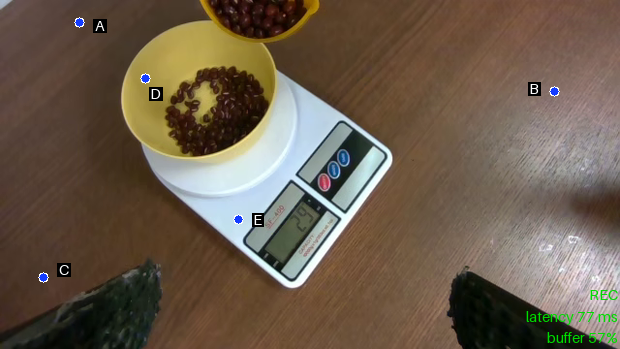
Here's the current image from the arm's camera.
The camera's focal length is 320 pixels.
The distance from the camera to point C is 11.3 inches.
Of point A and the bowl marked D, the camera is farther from point A.
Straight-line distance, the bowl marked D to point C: 8.2 inches.
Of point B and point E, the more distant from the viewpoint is point B.
